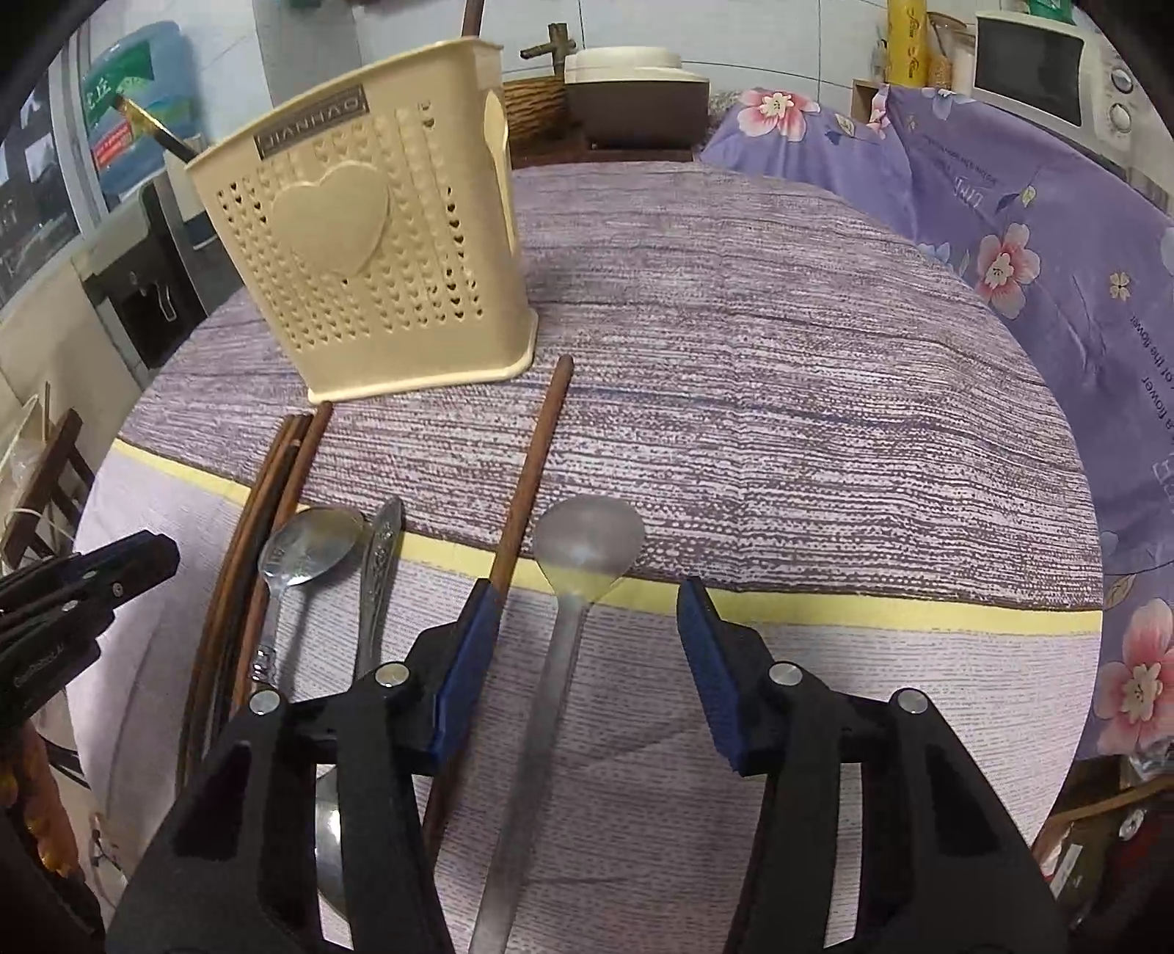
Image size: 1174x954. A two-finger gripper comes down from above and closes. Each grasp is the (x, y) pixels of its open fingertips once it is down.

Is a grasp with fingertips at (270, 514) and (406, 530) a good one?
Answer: No

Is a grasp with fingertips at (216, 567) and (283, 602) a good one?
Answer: No

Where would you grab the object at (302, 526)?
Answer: [[252, 550], [389, 574]]

